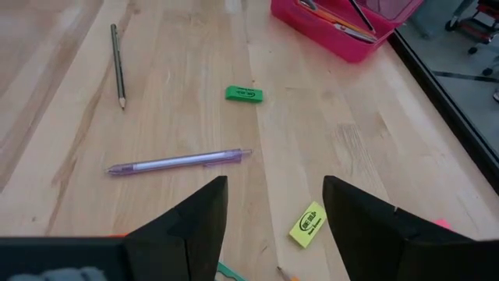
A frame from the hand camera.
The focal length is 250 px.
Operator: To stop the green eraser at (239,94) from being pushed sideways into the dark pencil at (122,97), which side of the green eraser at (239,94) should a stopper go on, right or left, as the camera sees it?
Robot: Left.
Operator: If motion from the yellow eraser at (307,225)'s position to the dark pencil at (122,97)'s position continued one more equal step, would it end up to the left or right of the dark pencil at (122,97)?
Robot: Left.
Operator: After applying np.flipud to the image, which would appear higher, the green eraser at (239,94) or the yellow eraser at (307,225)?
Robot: The yellow eraser.
